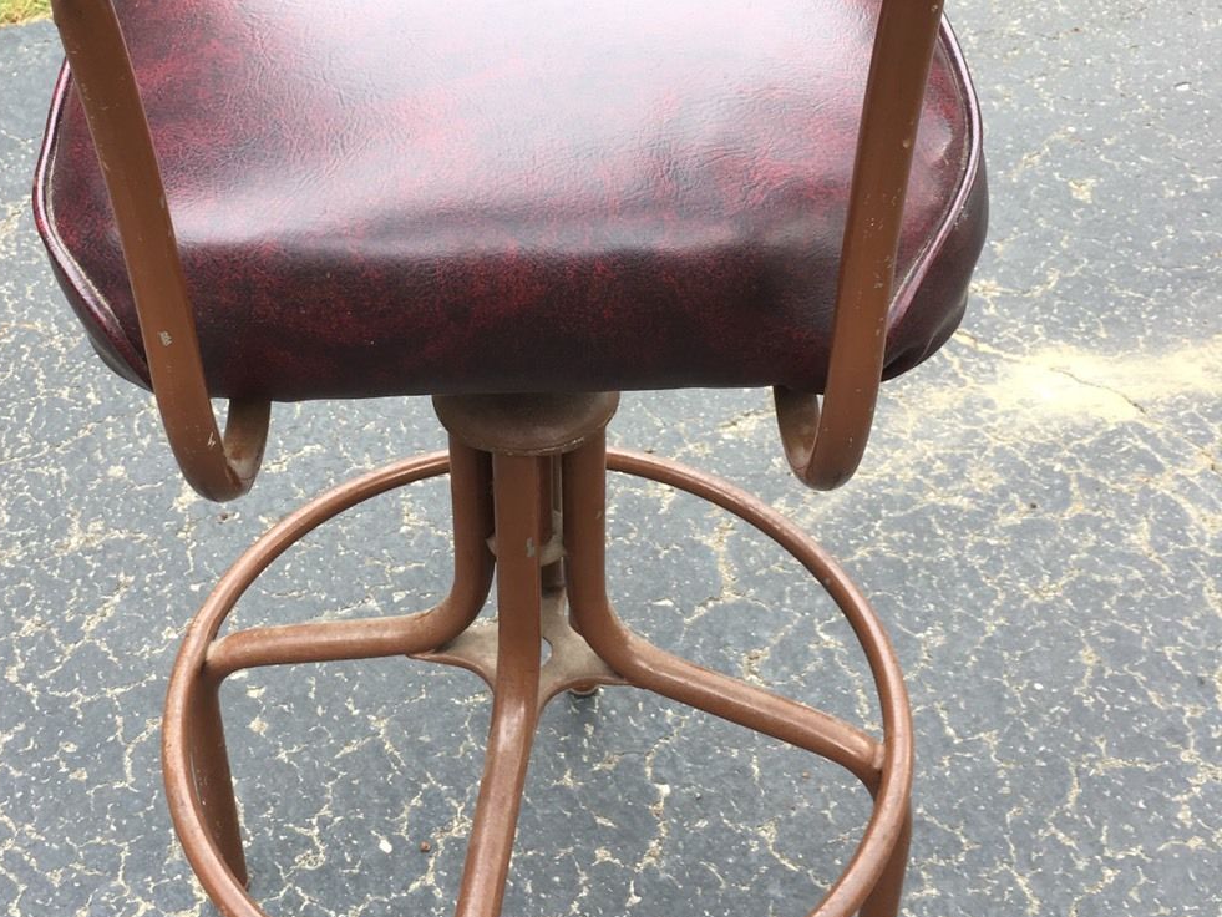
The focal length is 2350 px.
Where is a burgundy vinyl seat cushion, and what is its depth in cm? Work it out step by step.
Location: (513, 183)
Opposite edges: (35, 191), (975, 175)
Apparent span = √((975 - 35)² + (191 - 175)²) = 940 px
Physical span ≈ 39.6 cm
Distance from the camera = focal length × physical span / apparent span = 2350 × 39.6 / 940 = 99.0 cm
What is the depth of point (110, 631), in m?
1.594
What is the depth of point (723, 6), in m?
1.060
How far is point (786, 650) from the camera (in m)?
1.565
